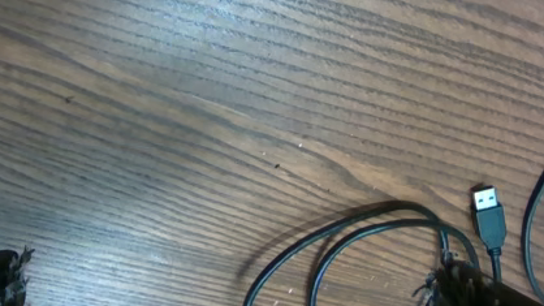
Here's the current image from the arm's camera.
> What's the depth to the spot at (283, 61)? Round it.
0.20 m
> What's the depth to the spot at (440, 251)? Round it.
0.28 m
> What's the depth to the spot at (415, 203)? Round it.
0.26 m
